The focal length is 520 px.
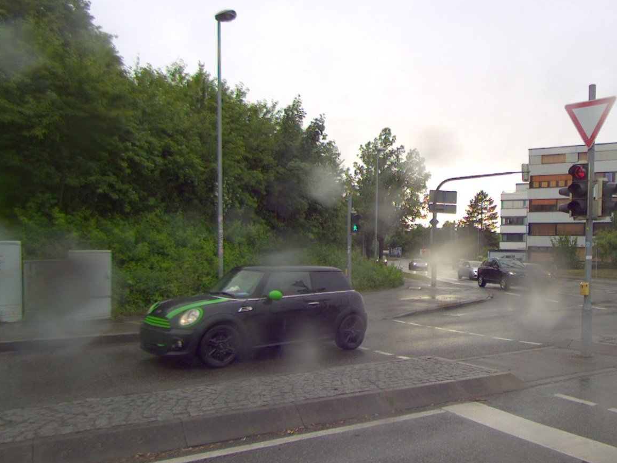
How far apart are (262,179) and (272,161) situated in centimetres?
121

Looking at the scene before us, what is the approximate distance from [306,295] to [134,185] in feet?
34.5

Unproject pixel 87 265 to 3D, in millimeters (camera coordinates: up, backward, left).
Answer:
(-729, -12164, 4673)

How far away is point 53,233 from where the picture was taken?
48.0 ft

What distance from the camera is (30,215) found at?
48.1 feet

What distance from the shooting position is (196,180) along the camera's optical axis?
62.8 feet

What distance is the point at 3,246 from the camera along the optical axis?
1141 cm

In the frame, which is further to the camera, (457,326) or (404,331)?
(457,326)

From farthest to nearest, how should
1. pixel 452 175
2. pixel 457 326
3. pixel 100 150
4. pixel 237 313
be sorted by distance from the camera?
pixel 452 175
pixel 100 150
pixel 457 326
pixel 237 313

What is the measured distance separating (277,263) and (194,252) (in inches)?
139

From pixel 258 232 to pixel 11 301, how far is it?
972 centimetres

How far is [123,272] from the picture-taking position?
531 inches

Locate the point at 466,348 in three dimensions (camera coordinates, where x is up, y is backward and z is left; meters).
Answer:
(-1.89, -8.38, -2.64)

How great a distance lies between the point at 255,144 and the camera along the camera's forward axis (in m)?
22.9

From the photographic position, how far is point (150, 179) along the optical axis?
58.5 ft

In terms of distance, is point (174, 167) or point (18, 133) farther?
point (174, 167)

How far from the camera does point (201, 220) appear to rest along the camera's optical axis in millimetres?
19681

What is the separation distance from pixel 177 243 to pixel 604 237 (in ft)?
172

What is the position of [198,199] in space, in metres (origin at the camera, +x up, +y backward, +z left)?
(1.14, -20.55, 4.01)

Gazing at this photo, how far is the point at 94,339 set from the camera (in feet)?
32.0

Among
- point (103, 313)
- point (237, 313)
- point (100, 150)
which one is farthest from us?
point (100, 150)

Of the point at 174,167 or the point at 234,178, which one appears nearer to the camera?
the point at 174,167

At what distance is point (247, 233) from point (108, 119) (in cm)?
667
